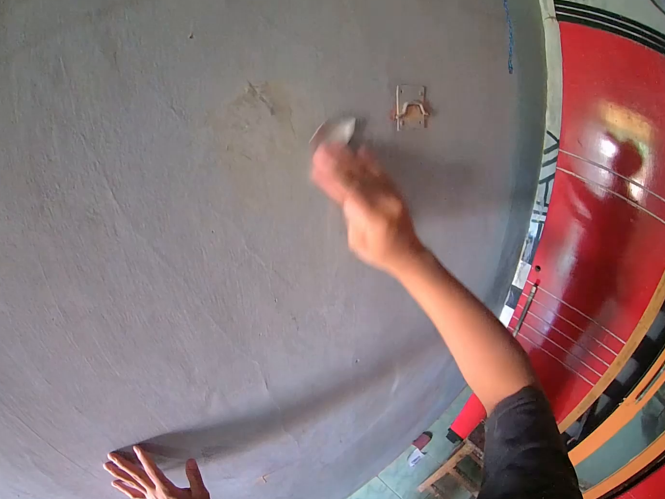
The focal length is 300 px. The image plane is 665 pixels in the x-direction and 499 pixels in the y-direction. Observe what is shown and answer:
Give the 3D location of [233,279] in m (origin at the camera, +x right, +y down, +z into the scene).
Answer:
(-0.098, 0.030, 0.280)

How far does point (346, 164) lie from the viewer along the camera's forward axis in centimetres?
29.7

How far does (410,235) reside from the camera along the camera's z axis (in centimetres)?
32.8

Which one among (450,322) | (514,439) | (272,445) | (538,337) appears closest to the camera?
(514,439)

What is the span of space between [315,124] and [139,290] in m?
0.23

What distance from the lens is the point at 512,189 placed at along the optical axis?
0.77 m

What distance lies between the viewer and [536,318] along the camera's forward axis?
82.1 centimetres

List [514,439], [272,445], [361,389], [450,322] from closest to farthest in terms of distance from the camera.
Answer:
1. [514,439]
2. [450,322]
3. [272,445]
4. [361,389]

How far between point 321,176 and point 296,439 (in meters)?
0.50

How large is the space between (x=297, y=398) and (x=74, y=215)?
412 millimetres

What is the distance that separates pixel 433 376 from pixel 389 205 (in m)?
0.92

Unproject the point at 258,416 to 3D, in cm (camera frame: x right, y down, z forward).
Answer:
(-10.8, 25.6, 39.2)

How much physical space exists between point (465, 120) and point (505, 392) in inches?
17.17

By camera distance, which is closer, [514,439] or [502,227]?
[514,439]

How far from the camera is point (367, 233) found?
31.1cm

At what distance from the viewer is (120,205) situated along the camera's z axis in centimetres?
18.2

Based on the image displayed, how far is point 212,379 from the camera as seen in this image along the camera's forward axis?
0.31 m

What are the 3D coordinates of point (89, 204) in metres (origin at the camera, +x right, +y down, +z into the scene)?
(-0.179, -0.038, 0.164)

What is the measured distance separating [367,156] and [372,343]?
1.116 feet

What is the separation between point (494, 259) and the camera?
877 millimetres

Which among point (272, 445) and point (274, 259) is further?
point (272, 445)

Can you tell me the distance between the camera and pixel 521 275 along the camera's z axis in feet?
4.06
